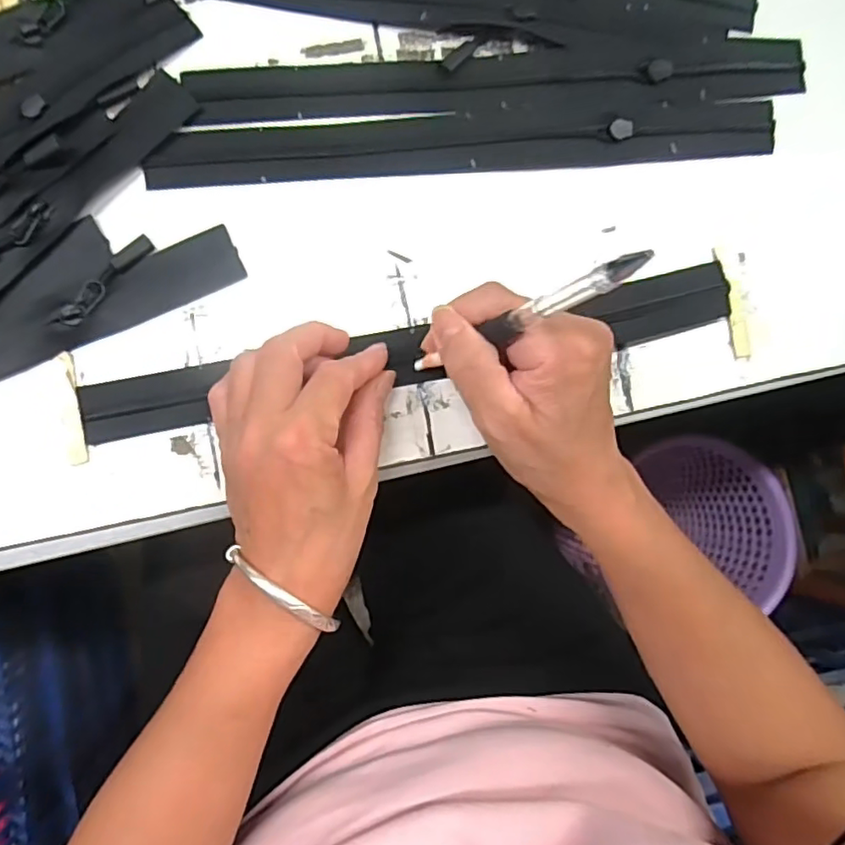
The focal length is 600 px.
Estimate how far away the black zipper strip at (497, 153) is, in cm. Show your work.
Edge pixels: (146, 161), (772, 129)
Actual size ≈ 34.3 cm
Size in the image = √((772 − 146)² + (161 − 129)²) = 627 px
Distance = focal length × actual size ÷ size in the image = 600 × 34.3 ÷ 627 = 32.8 cm
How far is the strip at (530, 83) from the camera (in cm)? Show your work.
Edge pixels: (192, 98), (803, 67)
Actual size ≈ 33.8 cm
Size in the image = √((803 − 192)² + (98 − 67)²) = 612 px
Distance = focal length × actual size ÷ size in the image = 600 × 33.8 ÷ 612 = 33.1 cm
